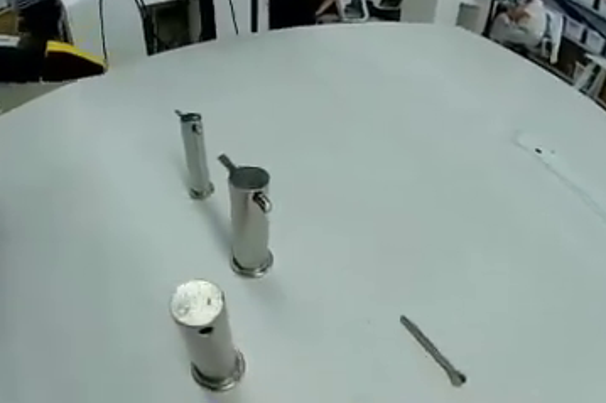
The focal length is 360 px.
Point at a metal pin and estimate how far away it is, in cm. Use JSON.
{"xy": [198, 306], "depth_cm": 12.1}
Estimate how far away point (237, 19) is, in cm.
170.2
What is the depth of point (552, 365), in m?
0.16
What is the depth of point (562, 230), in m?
0.23
